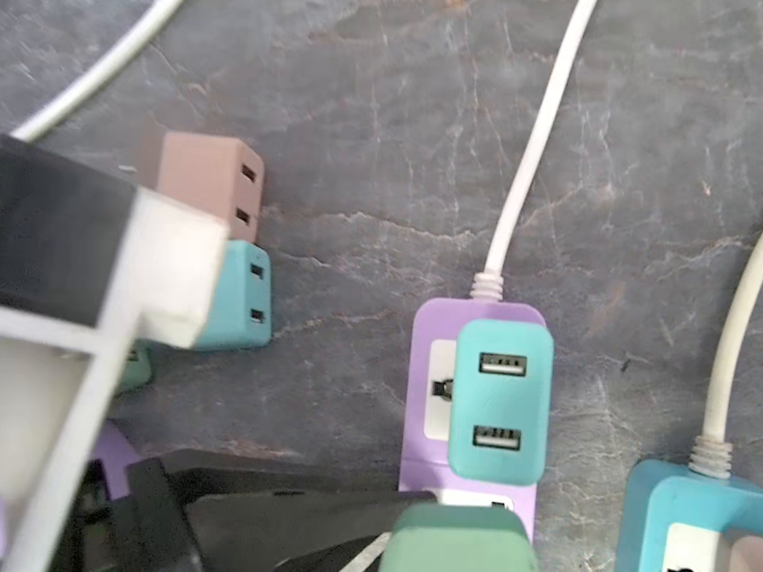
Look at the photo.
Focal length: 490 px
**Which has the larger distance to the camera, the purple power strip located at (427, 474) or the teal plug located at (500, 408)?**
the purple power strip

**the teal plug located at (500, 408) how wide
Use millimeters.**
25 millimeters

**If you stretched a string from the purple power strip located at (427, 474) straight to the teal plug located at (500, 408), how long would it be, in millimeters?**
59 millimeters

